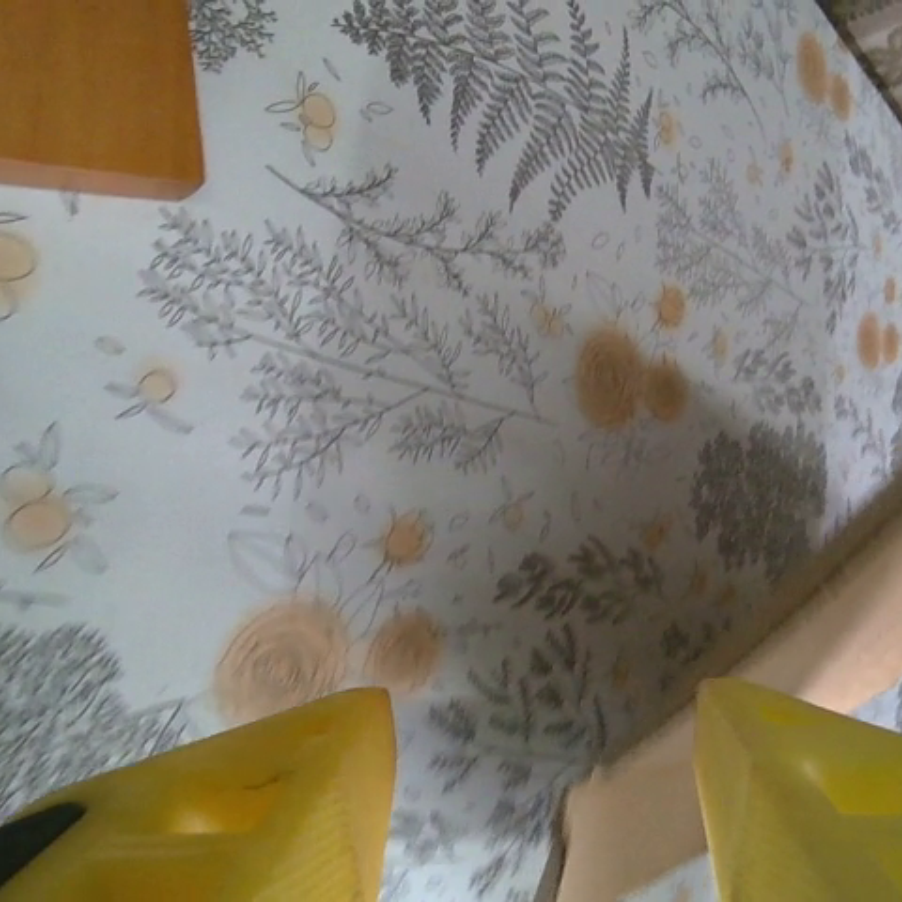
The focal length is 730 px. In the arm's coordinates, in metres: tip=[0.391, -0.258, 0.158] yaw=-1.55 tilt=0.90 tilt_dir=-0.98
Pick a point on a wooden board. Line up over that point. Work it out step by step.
Wooden board: at (68, 94)
Where the gripper would land: (159, 587)
Gap right in the picture ≈ -0.024 m
Gap up in the picture ≈ 0.113 m
Picture right, in the arm's axes = (cos(yaw), sin(yaw)) = (cos(-1.55), sin(-1.55)) = (0.021, -1.000)
Picture up, in the arm's axes = (-sin(yaw), cos(yaw)) = (1.000, 0.021)
Move = gap right × picture right + gap up × picture up = -0.024 × (0.021, -1.000) + 0.113 × (1.000, 0.021) = (0.112, 0.026) m
Target = tip + move = (0.391, -0.258) + (0.112, 0.026) = (0.503, -0.232) m
Distance to move = √(0.112² + 0.026²) = 0.115 m
Lined up before the move (within 0.02 m)? 0.115 ≥ 0.02, so no
